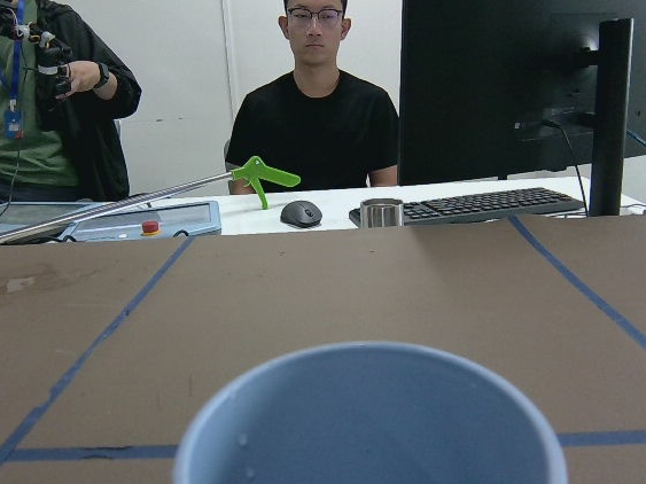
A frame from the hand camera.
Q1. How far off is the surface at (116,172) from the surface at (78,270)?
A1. about 1324 mm

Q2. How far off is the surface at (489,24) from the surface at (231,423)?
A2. about 677 mm

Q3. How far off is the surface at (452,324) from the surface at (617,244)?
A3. about 262 mm

